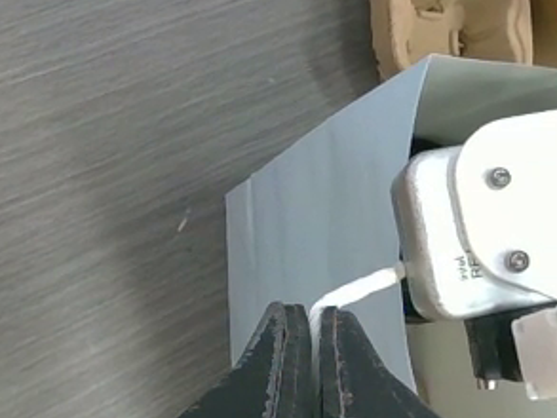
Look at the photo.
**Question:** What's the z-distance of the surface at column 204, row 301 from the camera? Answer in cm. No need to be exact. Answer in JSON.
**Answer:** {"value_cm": 46}

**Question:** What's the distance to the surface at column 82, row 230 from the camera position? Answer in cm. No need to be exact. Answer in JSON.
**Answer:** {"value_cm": 44}

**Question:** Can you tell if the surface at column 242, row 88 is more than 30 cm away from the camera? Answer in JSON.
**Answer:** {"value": true}

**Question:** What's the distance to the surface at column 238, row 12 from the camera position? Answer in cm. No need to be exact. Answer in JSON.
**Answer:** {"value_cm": 49}

